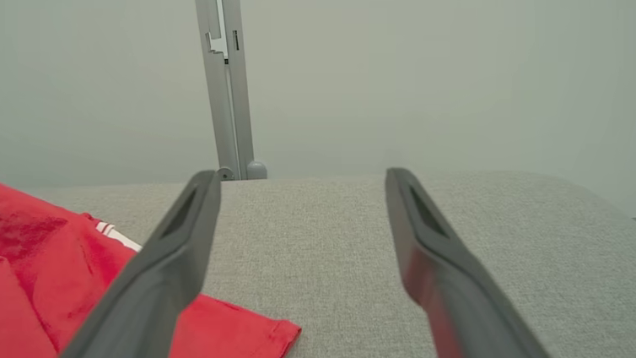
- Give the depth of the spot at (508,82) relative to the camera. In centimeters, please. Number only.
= 78.6
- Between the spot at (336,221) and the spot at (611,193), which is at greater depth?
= spot at (611,193)
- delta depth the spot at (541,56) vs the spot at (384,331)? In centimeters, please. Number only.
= 48.2
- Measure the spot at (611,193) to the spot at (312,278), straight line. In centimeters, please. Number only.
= 84.4
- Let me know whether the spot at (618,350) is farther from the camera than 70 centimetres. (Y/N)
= N
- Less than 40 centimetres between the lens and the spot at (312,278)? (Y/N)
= Y
